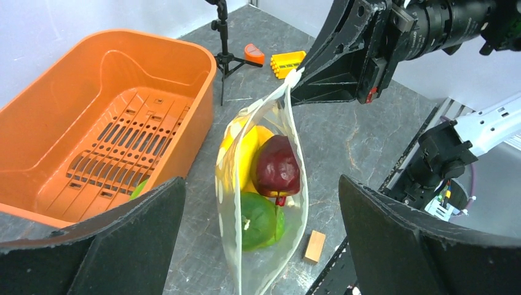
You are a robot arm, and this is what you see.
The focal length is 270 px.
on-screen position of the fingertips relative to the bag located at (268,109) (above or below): below
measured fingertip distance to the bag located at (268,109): 0.120 m
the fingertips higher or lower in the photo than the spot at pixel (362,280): higher
